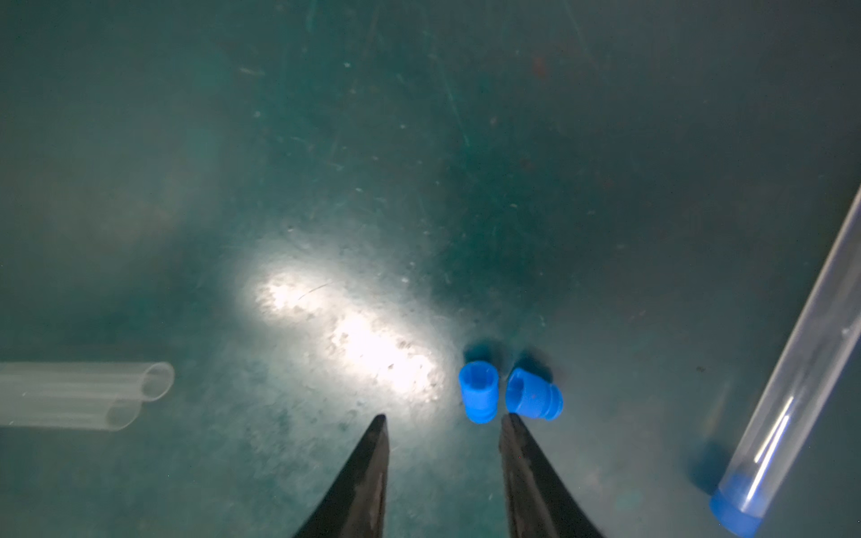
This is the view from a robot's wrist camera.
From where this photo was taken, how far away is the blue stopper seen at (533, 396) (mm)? 121
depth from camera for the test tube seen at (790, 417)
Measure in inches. 4.9
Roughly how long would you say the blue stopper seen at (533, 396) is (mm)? 25
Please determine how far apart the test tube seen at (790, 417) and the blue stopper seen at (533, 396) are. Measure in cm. 10.8
